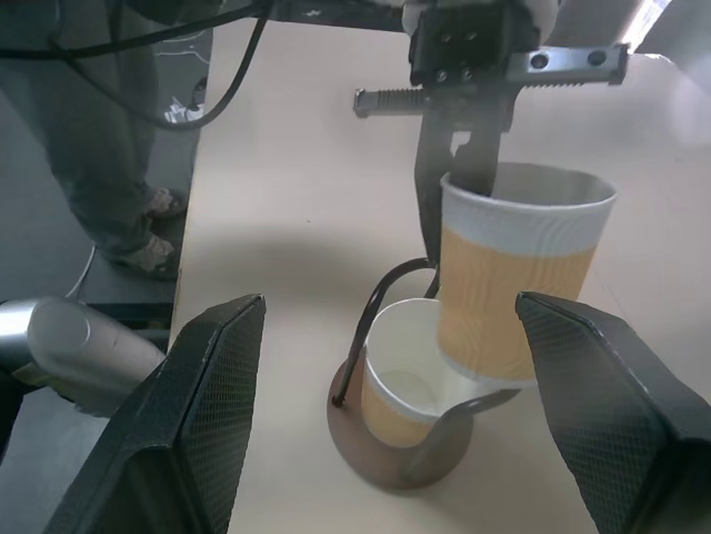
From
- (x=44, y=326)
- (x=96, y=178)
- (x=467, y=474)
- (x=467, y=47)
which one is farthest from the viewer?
(x=96, y=178)

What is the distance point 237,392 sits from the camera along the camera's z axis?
80 millimetres

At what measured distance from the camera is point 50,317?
39.9 cm

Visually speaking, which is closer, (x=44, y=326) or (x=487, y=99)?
(x=487, y=99)

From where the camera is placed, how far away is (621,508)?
0.07 meters

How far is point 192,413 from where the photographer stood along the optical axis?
0.203 ft

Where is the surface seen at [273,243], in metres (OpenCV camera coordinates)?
(-0.069, -0.022, 0.397)

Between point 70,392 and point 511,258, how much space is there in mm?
464

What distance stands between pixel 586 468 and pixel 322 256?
32.9 centimetres

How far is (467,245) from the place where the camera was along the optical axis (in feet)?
0.55

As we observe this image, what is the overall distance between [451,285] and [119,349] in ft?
1.37

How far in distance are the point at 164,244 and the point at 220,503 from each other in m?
1.22

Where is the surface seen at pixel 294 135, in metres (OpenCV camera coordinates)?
(-0.062, -0.148, 0.493)

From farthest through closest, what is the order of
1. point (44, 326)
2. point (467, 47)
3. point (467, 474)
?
point (44, 326) → point (467, 474) → point (467, 47)

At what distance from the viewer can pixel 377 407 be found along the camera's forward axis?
267mm

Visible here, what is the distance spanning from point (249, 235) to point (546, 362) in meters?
0.34

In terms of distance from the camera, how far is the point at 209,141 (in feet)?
1.54

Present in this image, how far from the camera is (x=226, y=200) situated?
42.1 centimetres

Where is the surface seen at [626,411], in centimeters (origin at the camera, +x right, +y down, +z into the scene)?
(4.2, 2.2, 6.5)

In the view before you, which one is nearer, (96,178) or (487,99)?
(487,99)

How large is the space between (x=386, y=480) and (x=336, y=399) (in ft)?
0.20

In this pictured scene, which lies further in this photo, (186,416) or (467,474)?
(467,474)

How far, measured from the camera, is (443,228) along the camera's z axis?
0.18 metres
